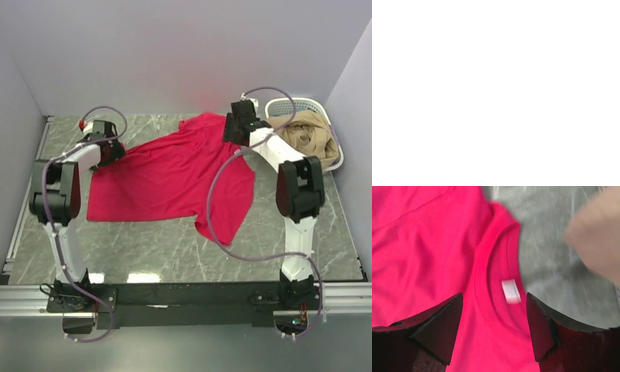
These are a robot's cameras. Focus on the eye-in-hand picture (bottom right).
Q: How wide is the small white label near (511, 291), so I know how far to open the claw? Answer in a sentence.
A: To fit around the small white label near (511, 291), the fingers should spread 0.020 m.
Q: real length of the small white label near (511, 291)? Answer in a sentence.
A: The overall length of the small white label near (511, 291) works out to 0.036 m.
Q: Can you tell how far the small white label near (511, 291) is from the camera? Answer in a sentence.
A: The depth of the small white label near (511, 291) is 0.219 m.
